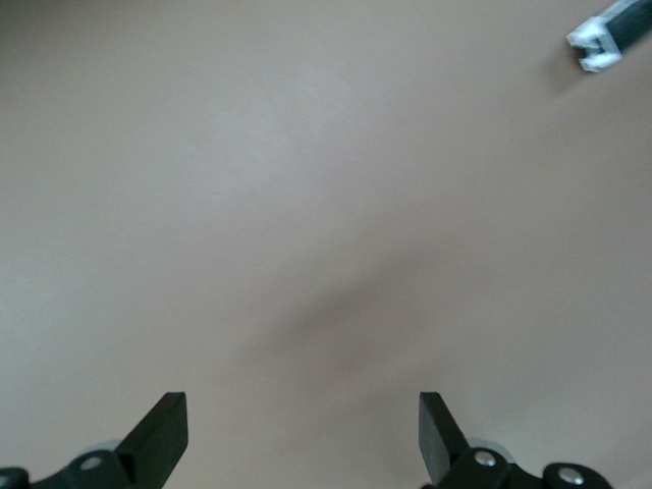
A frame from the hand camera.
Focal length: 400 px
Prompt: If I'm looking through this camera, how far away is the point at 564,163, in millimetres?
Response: 508mm

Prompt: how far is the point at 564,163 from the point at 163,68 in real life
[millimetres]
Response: 515mm

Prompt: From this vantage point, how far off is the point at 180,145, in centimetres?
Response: 48.4cm

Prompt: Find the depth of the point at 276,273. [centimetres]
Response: 52.1cm

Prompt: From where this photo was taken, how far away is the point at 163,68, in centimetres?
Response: 46.6cm

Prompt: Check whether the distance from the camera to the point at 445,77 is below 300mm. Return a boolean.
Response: false

